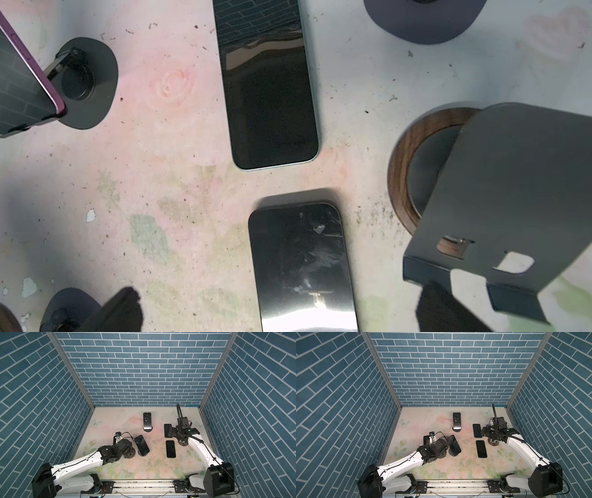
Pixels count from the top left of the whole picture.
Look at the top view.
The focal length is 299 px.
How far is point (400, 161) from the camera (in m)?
0.21
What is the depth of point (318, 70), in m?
0.23
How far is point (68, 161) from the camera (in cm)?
29.1
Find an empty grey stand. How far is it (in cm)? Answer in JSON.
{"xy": [432, 3], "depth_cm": 21.4}
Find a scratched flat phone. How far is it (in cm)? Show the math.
Location: (306, 287)
Edge pixels: (258, 303), (352, 288)
Size in pixels = sqrt((352 - 258)**2 + (303 - 288)**2) = 95 px
Real size ~ 7.0 cm
Depth = focal length * real size / size in pixels = 299 * 7.0 / 95 = 22.0 cm
